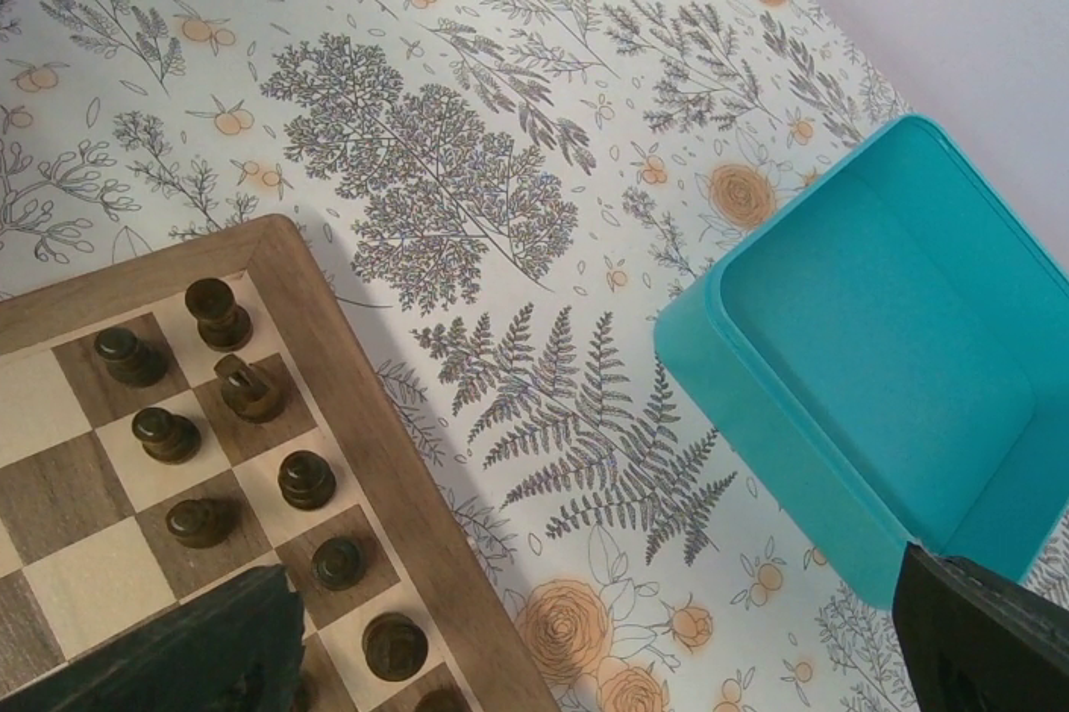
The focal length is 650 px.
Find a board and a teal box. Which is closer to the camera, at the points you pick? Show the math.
Board: at (72, 564), depth ~ 19.5 cm
Teal box: at (901, 364), depth ~ 35.3 cm
Compare the depths: 19.5 < 35.3
Answer: board
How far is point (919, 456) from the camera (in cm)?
34.0
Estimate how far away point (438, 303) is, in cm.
28.2
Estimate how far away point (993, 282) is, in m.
0.36
